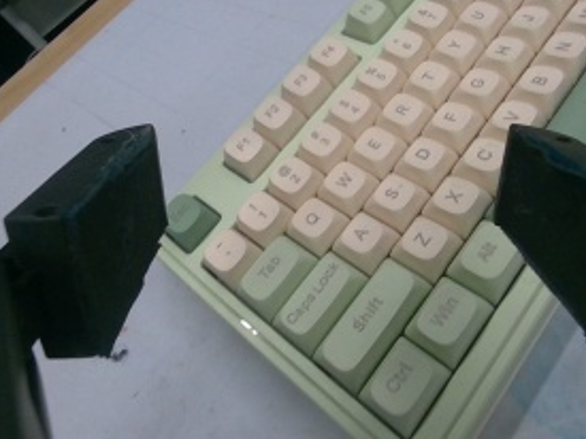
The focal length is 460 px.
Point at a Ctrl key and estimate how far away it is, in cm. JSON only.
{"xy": [401, 388], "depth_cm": 13.0}
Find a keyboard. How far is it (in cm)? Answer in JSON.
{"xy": [546, 28], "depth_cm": 18.3}
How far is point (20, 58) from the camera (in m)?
1.47
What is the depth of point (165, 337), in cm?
19.9
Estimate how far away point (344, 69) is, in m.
0.20
